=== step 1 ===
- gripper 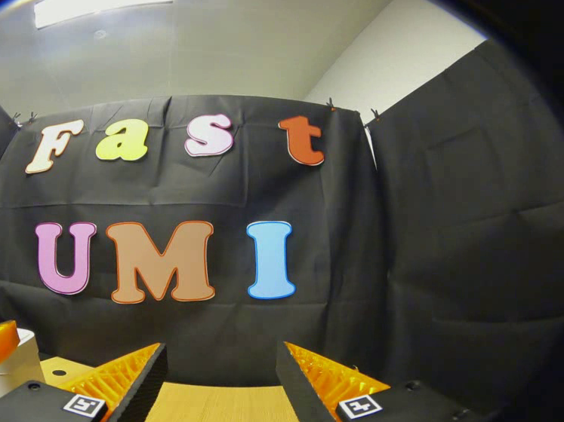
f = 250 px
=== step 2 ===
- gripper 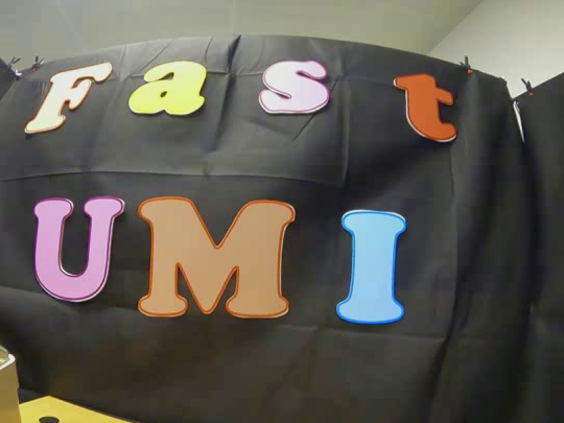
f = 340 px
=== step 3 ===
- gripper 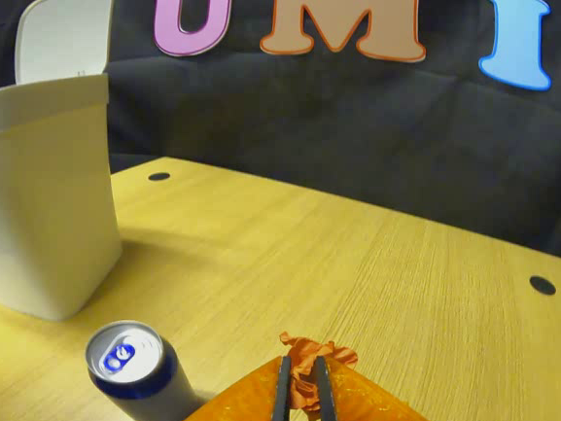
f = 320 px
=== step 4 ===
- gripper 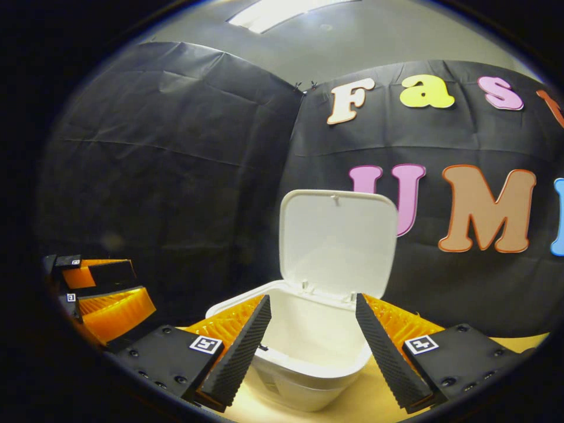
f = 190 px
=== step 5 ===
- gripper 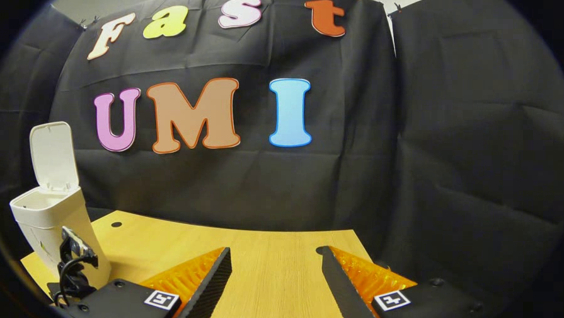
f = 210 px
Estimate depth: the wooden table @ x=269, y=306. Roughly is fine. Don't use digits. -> thirty centimetres
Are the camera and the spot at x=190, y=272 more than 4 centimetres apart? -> yes
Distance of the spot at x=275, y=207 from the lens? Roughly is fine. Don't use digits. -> seventy-three centimetres
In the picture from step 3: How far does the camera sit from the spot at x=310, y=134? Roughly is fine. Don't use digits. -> sixty-five centimetres
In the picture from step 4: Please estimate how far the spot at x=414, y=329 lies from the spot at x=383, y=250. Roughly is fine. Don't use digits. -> twenty centimetres
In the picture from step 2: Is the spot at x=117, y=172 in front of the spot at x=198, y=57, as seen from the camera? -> yes
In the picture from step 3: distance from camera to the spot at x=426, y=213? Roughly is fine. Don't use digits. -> sixty-one centimetres
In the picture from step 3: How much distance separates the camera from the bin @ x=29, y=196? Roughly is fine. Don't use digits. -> twenty-one centimetres
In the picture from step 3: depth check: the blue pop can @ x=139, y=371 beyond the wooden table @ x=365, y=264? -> no
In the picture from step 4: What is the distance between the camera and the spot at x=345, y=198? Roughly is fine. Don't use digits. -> twenty-nine centimetres
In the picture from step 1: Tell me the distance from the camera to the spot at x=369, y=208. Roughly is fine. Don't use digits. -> ninety-three centimetres
